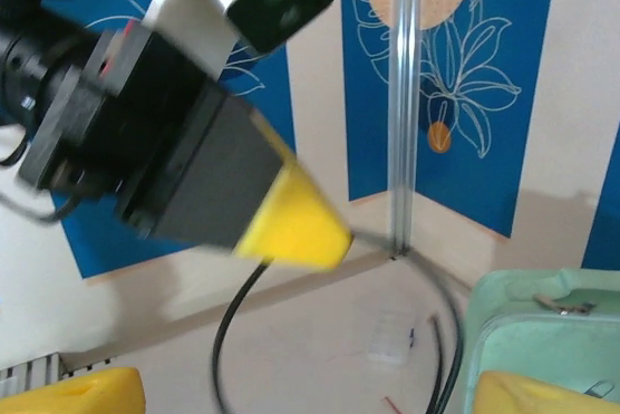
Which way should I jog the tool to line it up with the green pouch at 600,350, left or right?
right
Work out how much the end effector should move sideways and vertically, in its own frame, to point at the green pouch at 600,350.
right 28.7cm and down 22.3cm
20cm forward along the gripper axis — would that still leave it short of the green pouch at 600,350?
yes
